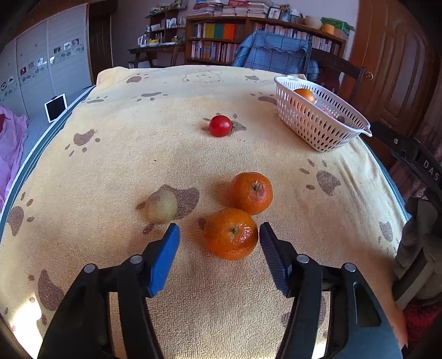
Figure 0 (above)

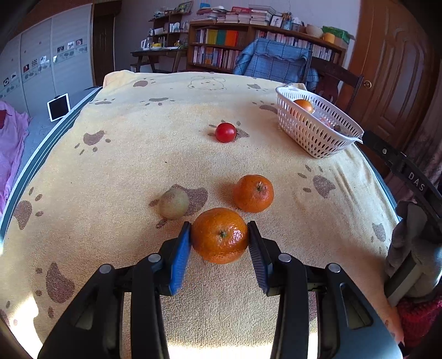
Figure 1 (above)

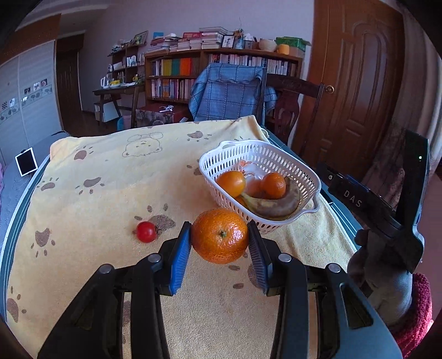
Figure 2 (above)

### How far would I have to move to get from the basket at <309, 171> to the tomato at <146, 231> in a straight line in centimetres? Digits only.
27.1

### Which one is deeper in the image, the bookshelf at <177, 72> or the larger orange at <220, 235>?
bookshelf

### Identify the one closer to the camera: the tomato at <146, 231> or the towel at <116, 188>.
tomato

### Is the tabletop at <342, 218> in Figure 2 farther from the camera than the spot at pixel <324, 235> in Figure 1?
yes

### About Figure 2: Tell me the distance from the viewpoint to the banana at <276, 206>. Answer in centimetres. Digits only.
21.5

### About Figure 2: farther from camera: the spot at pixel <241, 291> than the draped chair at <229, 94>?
no

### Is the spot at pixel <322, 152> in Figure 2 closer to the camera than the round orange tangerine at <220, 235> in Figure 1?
no

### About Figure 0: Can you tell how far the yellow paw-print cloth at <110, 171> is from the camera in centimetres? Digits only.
16.8

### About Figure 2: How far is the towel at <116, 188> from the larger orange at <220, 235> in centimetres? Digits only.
25.8

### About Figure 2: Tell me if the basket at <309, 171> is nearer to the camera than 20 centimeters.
no

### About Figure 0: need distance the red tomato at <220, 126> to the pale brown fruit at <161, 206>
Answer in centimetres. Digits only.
13.2

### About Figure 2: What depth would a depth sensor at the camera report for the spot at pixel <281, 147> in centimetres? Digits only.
48.7

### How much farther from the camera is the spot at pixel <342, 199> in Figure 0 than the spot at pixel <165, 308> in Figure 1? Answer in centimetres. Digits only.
7.9

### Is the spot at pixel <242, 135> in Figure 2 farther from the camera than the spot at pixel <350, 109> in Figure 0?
yes

